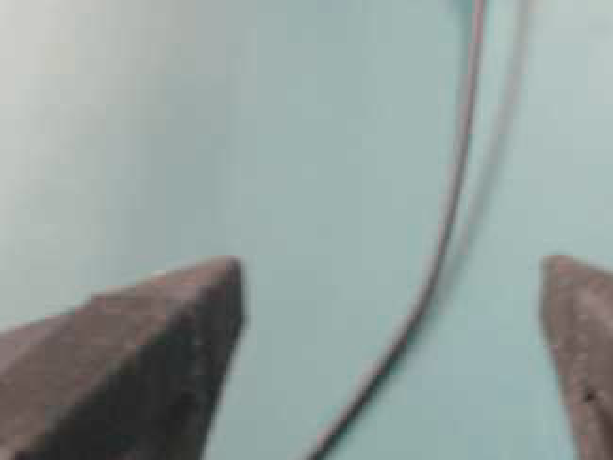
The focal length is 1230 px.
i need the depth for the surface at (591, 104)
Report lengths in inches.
Maybe 15.2in.
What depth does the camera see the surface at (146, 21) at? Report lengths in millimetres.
460mm, roughly.
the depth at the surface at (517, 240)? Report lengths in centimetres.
About 35.7cm from the camera.
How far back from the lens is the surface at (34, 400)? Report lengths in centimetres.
9.3cm or so.
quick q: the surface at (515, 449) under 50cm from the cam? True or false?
true
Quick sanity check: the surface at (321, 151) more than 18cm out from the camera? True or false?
true
